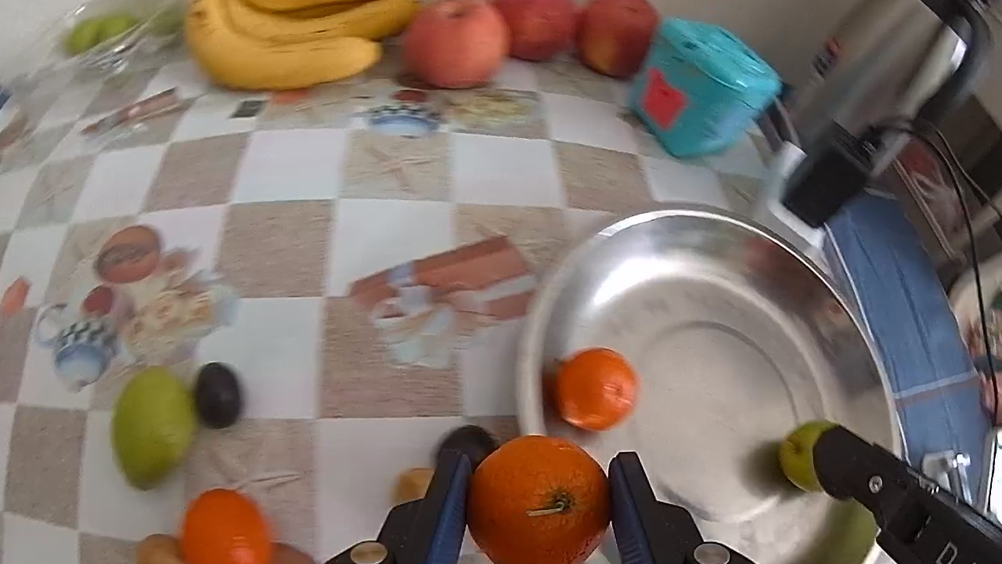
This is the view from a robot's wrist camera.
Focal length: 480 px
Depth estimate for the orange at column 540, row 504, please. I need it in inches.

4.0 in

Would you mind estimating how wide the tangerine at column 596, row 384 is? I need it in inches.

1.4 in

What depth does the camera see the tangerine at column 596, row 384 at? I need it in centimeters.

20.0 cm

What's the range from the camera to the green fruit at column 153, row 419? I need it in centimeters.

14.5 cm

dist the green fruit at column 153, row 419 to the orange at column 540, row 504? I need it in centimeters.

15.8 cm

